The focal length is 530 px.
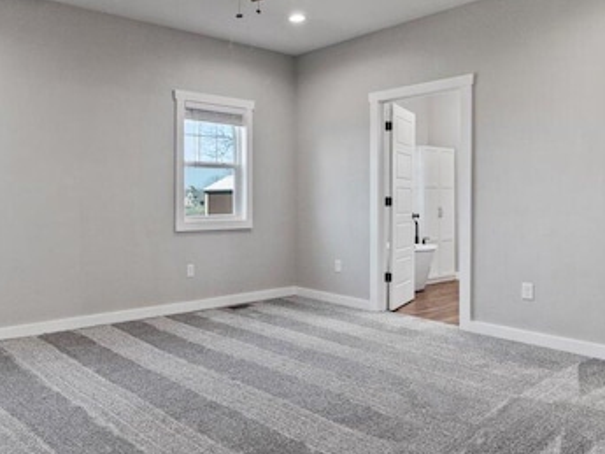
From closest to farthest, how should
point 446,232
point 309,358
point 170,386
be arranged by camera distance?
1. point 170,386
2. point 309,358
3. point 446,232

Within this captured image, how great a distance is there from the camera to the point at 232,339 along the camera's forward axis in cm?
428

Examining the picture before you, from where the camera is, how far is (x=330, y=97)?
594 cm

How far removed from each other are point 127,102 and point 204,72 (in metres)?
0.98

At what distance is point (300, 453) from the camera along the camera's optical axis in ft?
7.94

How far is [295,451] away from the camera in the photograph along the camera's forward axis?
2434 mm

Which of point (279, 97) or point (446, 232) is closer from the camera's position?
point (279, 97)

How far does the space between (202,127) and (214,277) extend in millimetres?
1588

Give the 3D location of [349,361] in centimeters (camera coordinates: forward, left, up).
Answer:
(384, -30, -94)

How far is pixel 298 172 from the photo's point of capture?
6294 mm

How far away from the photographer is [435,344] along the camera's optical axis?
4.39 meters

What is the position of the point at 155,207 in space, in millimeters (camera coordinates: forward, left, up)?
(4967, 1435, 186)

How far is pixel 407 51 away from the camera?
5228mm

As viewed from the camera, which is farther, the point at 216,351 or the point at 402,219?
the point at 402,219

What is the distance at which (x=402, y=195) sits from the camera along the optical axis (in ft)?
19.4

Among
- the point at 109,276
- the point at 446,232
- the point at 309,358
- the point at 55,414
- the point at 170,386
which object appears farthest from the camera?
the point at 446,232

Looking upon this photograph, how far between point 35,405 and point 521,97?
13.6 ft

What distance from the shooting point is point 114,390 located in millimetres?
3034

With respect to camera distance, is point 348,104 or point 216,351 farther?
point 348,104

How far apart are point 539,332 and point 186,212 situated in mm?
3227

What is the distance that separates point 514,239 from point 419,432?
2.35 meters

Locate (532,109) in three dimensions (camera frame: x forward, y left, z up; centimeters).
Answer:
(448, -174, 92)

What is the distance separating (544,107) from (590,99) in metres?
0.30
